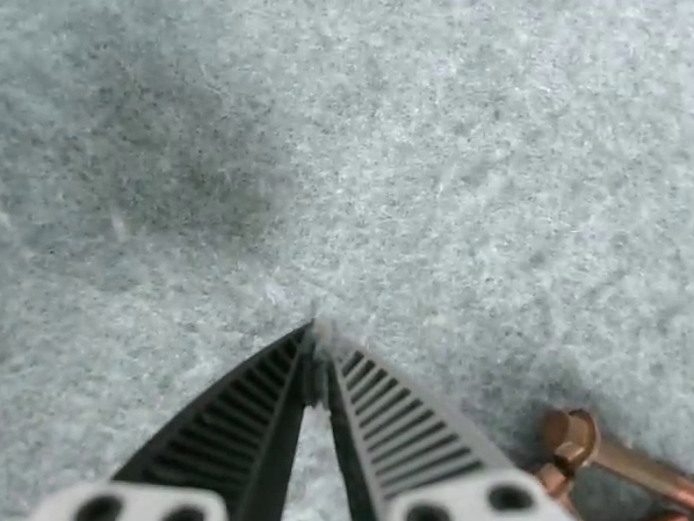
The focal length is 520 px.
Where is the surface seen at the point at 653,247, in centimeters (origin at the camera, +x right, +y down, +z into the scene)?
(11.5, -0.5, 19.9)

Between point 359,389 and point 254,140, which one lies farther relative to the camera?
point 254,140

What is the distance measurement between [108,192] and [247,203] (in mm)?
44

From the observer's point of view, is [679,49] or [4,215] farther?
[679,49]

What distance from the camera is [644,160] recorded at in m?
0.203

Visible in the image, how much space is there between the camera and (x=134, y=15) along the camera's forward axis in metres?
0.176

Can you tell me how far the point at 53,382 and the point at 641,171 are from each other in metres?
0.218

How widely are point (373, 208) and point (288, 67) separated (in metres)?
0.057

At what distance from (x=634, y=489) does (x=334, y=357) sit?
0.134 meters

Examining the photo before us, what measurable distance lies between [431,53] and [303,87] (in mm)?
50

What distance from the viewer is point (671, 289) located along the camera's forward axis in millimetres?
198

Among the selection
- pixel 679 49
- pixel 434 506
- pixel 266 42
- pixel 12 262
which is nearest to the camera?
pixel 434 506

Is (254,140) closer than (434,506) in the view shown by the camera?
No

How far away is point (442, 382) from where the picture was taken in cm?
17.8

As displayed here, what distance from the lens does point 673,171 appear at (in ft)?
0.671

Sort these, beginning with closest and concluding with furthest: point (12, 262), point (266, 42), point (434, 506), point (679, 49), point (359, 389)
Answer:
1. point (434, 506)
2. point (359, 389)
3. point (12, 262)
4. point (266, 42)
5. point (679, 49)

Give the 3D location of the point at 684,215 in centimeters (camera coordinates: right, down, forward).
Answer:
(12.9, -1.7, 20.3)

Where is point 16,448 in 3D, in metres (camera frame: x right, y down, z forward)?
(-0.098, 0.056, 0.154)

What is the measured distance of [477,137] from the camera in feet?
0.630

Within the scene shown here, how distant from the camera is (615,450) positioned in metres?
0.176

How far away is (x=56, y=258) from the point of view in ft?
0.533

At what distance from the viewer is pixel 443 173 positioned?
7.40 inches
